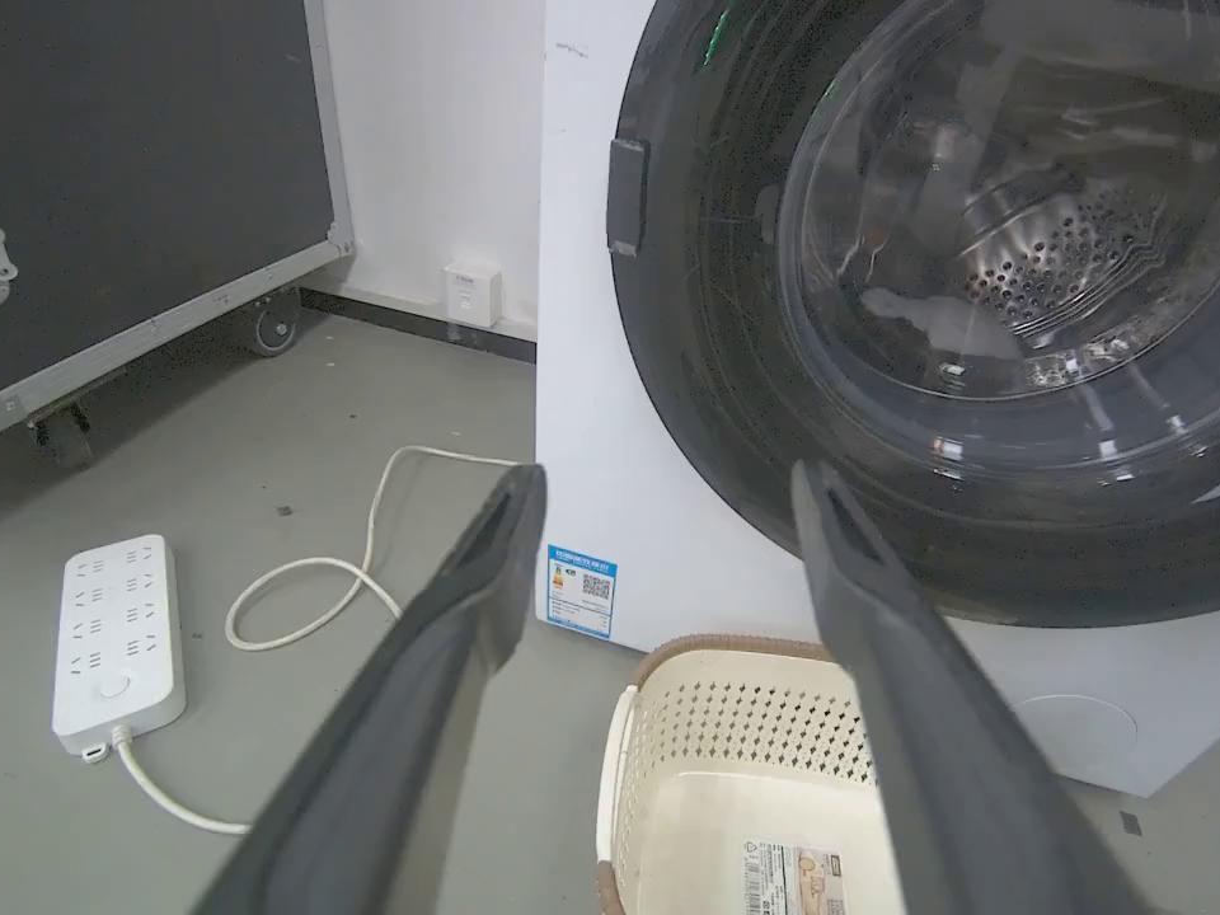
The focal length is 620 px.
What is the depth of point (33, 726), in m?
0.522
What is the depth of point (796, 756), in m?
0.552
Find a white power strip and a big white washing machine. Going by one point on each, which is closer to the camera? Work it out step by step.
White power strip: pixel (117, 671), depth ≈ 54.3 cm
Big white washing machine: pixel (1032, 256), depth ≈ 37.2 cm
Comparison: 37.2 < 54.3
Closer to the camera: big white washing machine
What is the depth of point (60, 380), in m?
0.677
